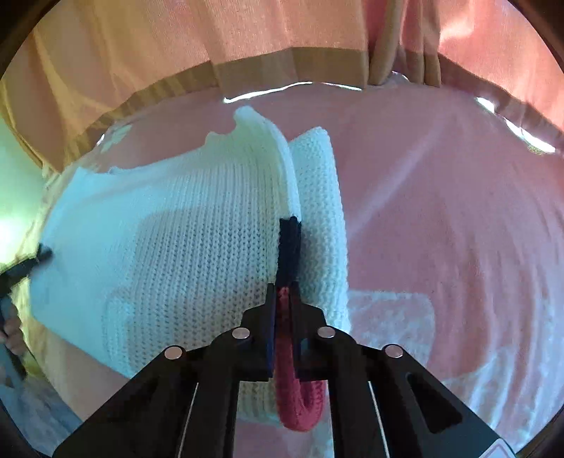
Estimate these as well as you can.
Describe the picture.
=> A black gripper with a reddish tip reaches over a folded, pale blue-white knit item on a pink surface, with peach fabric behind it.
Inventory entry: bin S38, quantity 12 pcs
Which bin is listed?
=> S38
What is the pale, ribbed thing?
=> A folded knit item
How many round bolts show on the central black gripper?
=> Four
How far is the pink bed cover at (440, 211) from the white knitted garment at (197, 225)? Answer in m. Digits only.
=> 0.219
